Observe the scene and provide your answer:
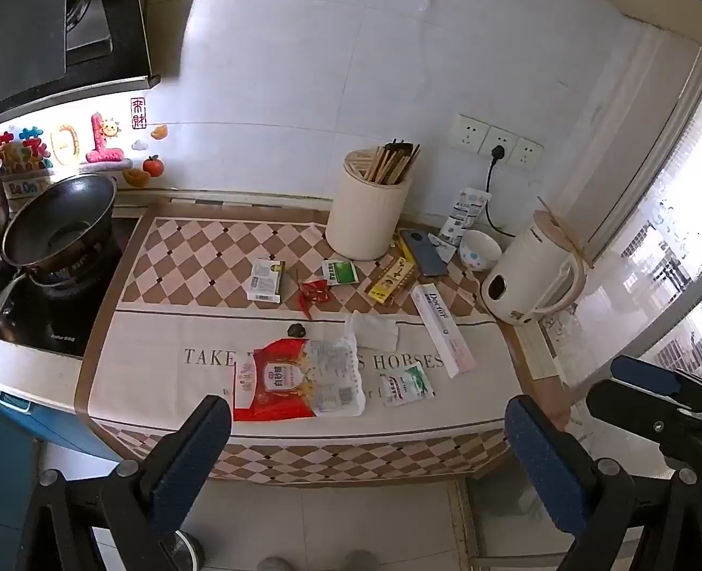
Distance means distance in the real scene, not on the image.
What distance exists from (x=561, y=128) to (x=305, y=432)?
0.902 m

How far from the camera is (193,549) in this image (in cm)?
65.8

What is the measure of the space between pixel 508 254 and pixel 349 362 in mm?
425

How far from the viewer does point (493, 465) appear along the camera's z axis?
0.703 metres

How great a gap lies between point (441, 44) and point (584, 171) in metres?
0.454

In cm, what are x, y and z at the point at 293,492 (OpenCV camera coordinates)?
(-21.2, 73.2, 97.8)

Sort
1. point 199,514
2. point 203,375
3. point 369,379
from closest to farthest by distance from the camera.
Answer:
point 203,375
point 369,379
point 199,514

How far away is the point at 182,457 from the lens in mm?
69

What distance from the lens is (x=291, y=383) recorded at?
0.510 m

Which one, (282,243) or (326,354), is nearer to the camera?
(326,354)

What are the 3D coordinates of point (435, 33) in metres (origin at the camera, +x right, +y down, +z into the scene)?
(0.162, -0.508, 0.492)

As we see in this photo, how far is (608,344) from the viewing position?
0.606 m

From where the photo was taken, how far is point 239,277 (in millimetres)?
641

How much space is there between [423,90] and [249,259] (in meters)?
0.525

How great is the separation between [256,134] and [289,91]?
0.413 ft

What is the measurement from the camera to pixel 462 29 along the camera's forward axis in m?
0.480

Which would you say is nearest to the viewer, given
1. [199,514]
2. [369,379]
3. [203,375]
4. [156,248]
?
[203,375]

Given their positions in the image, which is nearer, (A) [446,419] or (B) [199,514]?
(A) [446,419]

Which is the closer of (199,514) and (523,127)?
(523,127)

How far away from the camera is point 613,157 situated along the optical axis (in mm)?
536

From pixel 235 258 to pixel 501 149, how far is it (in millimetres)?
682

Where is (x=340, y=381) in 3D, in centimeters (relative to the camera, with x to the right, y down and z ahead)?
(-1.8, 16.1, 53.4)

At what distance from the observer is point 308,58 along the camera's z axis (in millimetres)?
532
